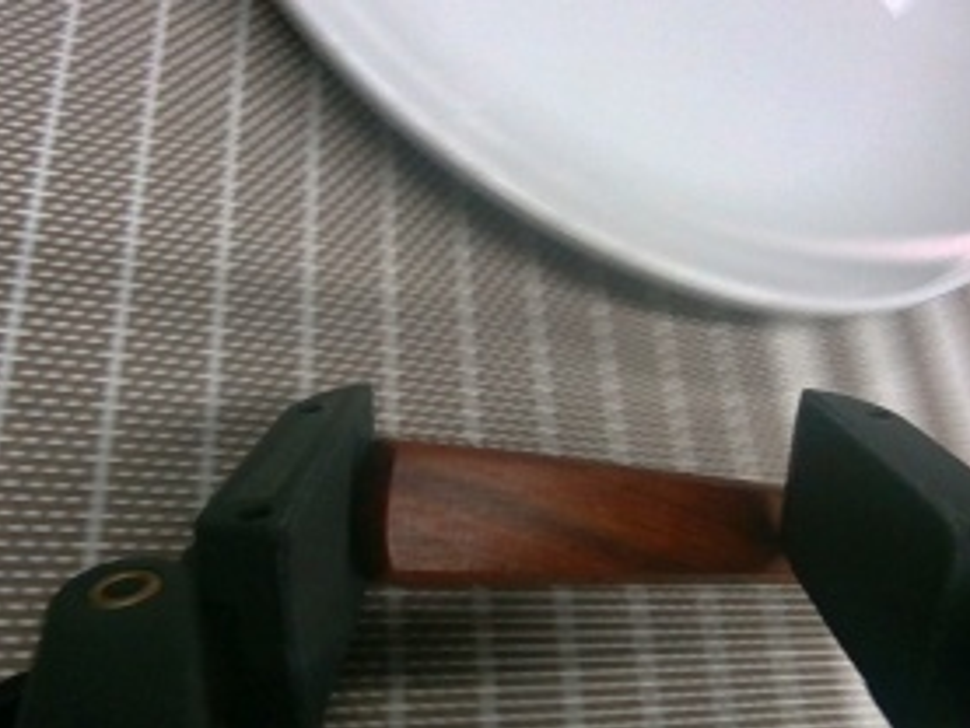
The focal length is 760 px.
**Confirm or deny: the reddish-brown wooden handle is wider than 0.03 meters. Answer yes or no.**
no

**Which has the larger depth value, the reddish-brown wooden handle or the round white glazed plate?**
the round white glazed plate

